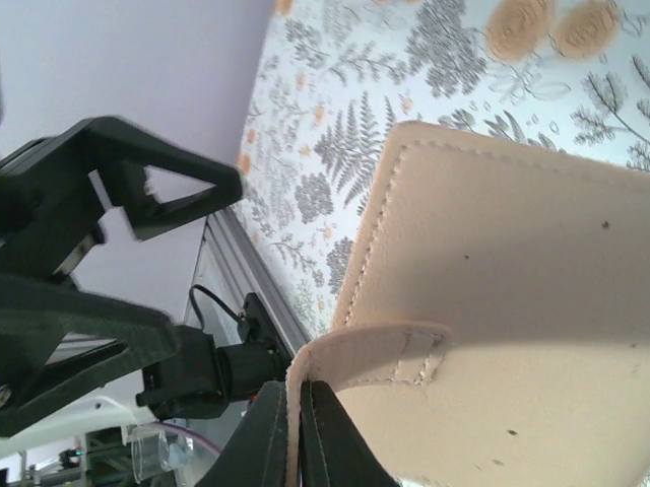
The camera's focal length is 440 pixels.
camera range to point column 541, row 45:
25.0 cm
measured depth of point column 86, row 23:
47.9 cm
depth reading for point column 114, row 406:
38.1 cm
